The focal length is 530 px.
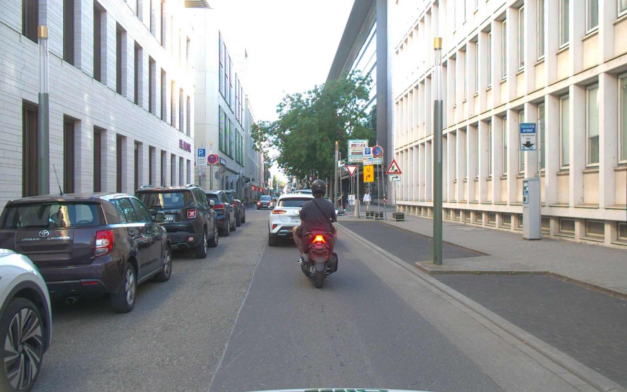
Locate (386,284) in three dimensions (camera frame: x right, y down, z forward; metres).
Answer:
(1.19, 1.53, 9.24)

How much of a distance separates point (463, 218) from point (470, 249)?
9113 millimetres

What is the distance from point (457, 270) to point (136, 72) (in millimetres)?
18648

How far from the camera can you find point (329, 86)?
53892 mm

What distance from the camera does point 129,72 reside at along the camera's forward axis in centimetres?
2158

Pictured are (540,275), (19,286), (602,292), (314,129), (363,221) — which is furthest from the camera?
(314,129)

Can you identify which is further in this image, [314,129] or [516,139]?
[314,129]

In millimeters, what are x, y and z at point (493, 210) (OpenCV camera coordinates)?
(6244, 590, 18769)

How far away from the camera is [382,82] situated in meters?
56.1

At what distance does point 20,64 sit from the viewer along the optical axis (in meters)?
12.8

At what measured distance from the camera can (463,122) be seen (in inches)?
860

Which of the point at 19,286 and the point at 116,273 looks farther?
the point at 116,273

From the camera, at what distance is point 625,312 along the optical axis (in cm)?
662

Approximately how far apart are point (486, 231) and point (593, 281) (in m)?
9.91

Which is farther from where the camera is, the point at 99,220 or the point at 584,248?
the point at 584,248

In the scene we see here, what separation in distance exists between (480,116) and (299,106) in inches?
1258

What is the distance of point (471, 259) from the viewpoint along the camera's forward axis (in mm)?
11397

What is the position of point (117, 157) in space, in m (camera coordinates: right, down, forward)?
(-8.05, -1.33, 21.10)

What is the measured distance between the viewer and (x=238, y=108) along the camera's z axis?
7405 cm

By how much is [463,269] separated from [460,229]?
988cm

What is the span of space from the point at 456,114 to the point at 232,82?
46.0 meters

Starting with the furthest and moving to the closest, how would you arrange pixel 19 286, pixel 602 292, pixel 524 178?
1. pixel 524 178
2. pixel 602 292
3. pixel 19 286

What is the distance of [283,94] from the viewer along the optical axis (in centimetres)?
5482
